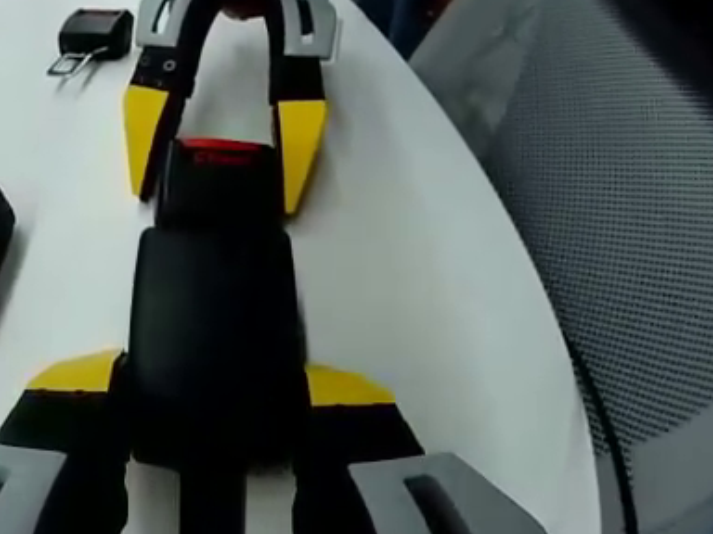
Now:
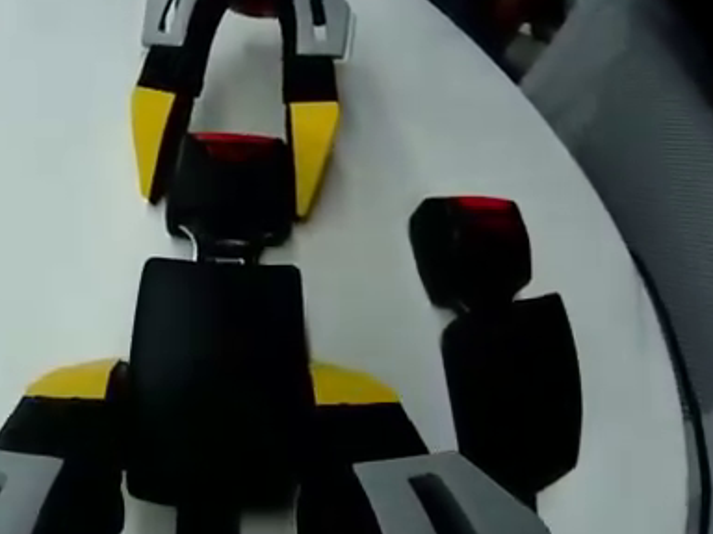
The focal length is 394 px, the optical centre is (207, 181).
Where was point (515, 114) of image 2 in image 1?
[382, 82]
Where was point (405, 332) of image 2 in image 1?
[119, 261]
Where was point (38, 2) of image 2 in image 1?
out of view
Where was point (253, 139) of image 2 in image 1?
moved
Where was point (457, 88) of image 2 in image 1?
hidden
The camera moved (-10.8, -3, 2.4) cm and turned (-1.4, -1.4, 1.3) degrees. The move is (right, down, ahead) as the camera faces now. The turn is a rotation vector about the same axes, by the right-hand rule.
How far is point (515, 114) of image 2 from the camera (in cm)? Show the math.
In image 1: (382, 82)
Lens distortion: too large to triangulate
Estimated depth ~ 23.9 cm
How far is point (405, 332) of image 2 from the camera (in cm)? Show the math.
In image 1: (119, 261)
Lens distortion: too large to triangulate
Estimated depth ~ 13.2 cm
